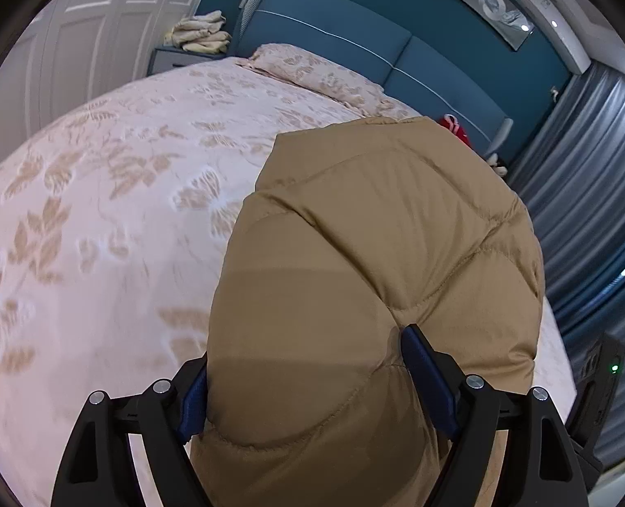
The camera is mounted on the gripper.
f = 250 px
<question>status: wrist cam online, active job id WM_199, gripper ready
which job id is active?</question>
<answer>The active job id is WM_199.</answer>
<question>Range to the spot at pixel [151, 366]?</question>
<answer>I'd estimate 0.152m.</answer>
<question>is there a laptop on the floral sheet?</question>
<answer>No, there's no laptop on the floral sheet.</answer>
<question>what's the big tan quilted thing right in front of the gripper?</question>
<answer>It looks like a padded puffer garment, such as a jacket or vest.</answer>
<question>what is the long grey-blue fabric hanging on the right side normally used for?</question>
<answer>Covering a window</answer>
